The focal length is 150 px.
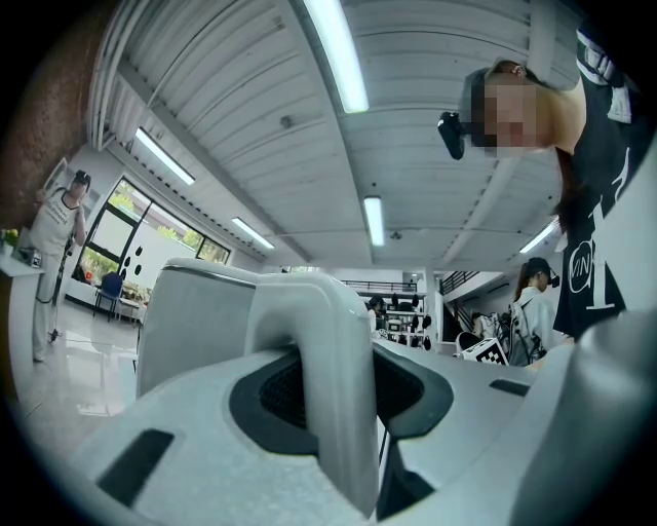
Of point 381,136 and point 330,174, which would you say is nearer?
point 381,136

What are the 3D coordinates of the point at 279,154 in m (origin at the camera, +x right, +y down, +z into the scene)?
(-0.680, -1.417, 1.720)

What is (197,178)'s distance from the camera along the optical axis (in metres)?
2.099

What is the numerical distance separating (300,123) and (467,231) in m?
3.074

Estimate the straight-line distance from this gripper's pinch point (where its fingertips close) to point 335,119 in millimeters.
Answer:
1659

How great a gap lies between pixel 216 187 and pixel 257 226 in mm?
1321

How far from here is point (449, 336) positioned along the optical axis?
4841 millimetres

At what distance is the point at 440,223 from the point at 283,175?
8.945 ft

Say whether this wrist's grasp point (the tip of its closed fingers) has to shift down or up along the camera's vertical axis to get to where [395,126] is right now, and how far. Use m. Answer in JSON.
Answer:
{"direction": "up", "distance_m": 1.465}

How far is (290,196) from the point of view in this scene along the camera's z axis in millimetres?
2459

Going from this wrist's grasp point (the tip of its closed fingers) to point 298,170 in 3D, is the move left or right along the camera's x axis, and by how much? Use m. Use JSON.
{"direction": "left", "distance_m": 0.476}

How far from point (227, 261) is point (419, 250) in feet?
17.106

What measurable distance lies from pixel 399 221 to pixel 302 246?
8.407 ft

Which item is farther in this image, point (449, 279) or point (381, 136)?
point (449, 279)

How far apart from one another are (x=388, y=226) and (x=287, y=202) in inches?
74.81

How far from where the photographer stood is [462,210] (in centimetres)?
198.4

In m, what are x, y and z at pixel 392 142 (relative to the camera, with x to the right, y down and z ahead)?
(0.671, -1.343, 1.397)

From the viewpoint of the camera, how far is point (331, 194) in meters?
2.301

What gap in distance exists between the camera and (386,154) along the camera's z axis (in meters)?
1.550

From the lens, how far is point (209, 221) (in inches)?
132.52

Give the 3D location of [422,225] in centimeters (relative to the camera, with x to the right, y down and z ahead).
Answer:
(165.1, -69.3, 256.1)

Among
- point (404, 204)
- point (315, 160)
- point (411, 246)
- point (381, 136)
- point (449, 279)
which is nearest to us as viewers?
point (381, 136)

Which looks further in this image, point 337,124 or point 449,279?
point 449,279

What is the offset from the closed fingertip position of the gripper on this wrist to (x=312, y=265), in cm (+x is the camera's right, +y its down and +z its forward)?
(-58.9, 1.4, 449.8)

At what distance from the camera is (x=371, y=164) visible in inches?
67.86

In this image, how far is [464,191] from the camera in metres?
1.681

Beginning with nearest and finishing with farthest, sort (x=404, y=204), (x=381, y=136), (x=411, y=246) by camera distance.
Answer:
(x=381, y=136)
(x=404, y=204)
(x=411, y=246)
